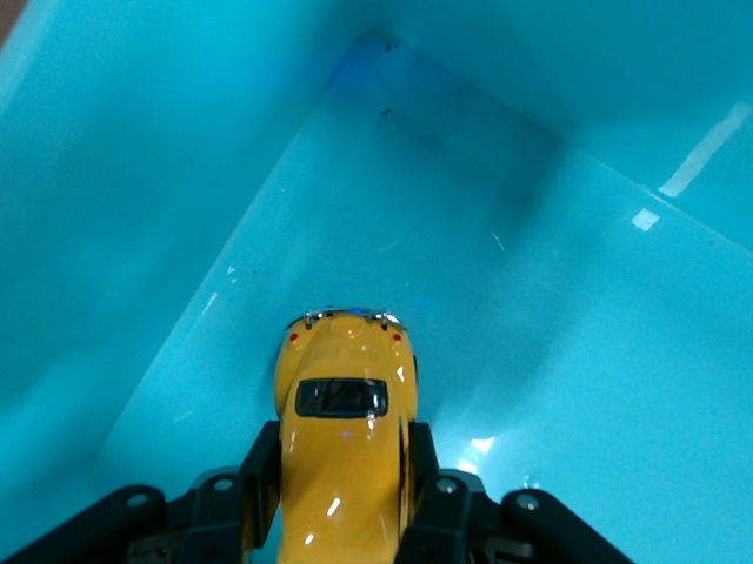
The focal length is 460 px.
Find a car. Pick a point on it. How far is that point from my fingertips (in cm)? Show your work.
Where the fingertips would meet: pixel (349, 449), depth ~ 16.4 cm
Car: pixel (346, 394), depth ~ 13.5 cm
Ahead = object depth - fingertip depth = 13.5 - 16.4 = -2.9 cm
Right of the fingertips ~ 0.1 cm
Down from the fingertips ~ -2.7 cm
Straight-line distance = sqrt(ahead**2 + right**2 + down**2) = sqrt((-2.9)**2 + 0.1**2 + (-2.7)**2) = 4.0 cm
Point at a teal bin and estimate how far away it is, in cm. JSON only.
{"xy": [224, 122], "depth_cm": 13.9}
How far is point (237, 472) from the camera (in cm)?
12.3
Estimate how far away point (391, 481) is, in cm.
13.0
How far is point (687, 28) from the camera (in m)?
0.110
